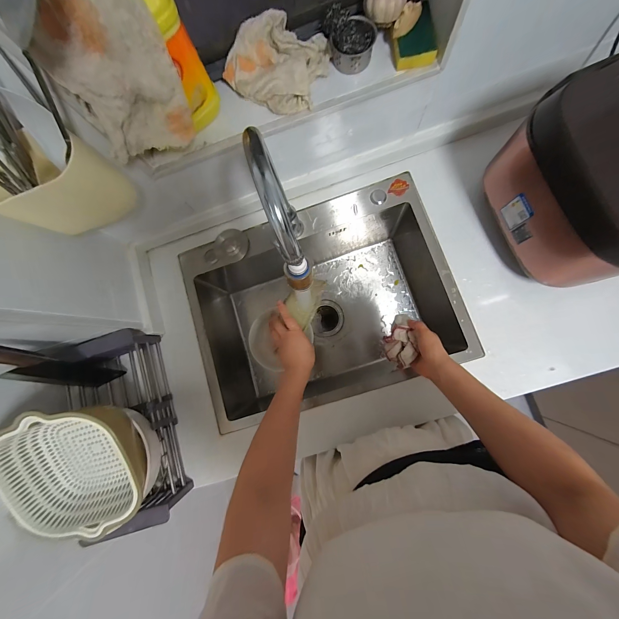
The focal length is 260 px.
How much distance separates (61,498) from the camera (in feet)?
1.63

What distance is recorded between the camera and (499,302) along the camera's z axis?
1.854 ft

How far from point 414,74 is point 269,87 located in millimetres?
247

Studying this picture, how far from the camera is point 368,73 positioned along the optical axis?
1.494 ft

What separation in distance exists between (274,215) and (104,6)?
0.29m

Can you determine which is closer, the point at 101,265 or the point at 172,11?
the point at 172,11

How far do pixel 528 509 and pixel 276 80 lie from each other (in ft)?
2.23

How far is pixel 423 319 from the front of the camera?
2.370 feet

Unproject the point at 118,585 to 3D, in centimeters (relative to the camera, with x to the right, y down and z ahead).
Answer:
(-41.3, 59.6, 56.4)

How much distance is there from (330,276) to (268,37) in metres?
0.52

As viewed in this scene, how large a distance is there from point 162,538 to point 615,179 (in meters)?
1.13

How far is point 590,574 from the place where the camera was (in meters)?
0.17

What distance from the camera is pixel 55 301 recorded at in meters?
0.49

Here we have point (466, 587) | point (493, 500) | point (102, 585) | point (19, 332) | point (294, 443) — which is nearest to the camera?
point (466, 587)

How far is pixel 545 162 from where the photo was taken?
39.9 cm

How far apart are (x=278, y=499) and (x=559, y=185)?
589 millimetres

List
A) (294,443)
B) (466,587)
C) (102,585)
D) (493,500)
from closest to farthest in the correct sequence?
(466,587)
(493,500)
(294,443)
(102,585)

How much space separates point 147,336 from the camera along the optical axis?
1.954 feet

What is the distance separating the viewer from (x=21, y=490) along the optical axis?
0.45m

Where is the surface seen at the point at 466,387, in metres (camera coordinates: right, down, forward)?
(0.242, 0.121, 0.405)

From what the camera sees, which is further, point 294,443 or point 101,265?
point 101,265

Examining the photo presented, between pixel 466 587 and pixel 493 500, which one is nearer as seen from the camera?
pixel 466 587

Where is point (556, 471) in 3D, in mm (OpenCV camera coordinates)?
(289, 189, 305)
